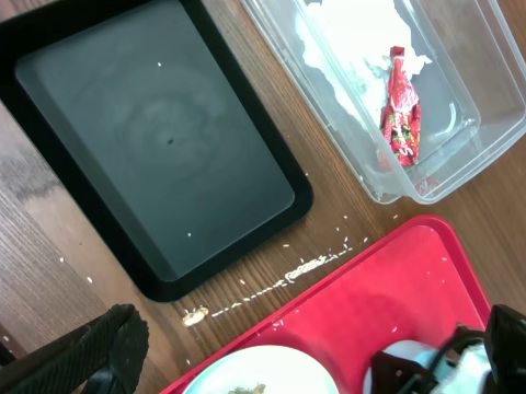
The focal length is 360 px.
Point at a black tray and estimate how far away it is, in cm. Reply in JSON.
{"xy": [114, 76], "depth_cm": 34.3}
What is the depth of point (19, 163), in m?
0.321
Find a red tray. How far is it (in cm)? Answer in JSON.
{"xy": [399, 296], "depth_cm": 43.6}
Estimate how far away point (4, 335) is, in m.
0.320
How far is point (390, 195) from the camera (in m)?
0.430
